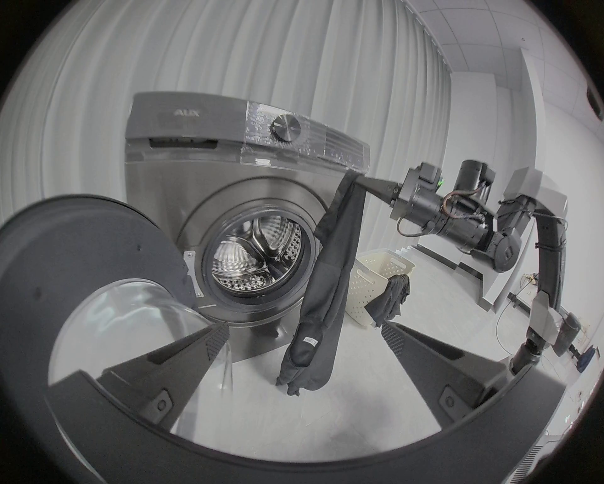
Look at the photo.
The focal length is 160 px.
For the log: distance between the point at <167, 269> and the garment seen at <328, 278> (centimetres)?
Looks like 27.5 centimetres.
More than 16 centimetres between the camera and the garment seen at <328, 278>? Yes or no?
yes
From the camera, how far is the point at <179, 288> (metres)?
0.242 metres from the camera.
